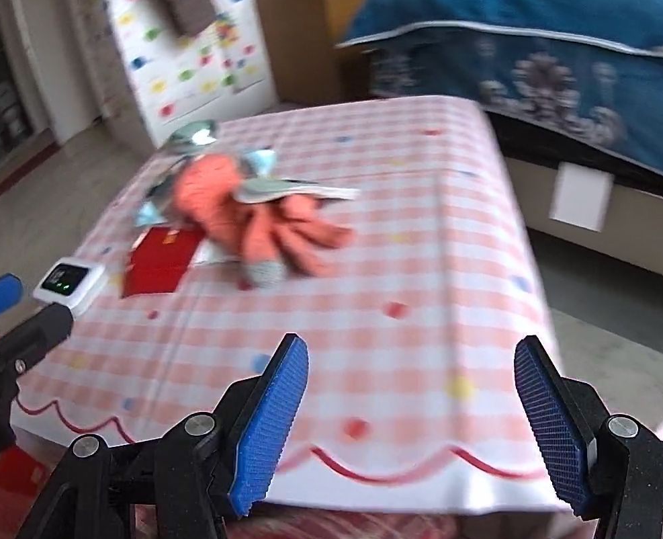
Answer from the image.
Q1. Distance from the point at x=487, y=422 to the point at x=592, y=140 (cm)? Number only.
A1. 47.3

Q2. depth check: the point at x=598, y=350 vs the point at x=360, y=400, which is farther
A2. point at x=598, y=350

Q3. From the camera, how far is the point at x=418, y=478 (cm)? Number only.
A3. 17.9

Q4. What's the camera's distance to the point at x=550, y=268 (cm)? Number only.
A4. 77.4

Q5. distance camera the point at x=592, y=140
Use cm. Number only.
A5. 47.1

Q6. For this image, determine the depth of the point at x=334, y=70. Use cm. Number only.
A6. 143.0

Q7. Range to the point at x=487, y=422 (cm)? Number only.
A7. 19.1

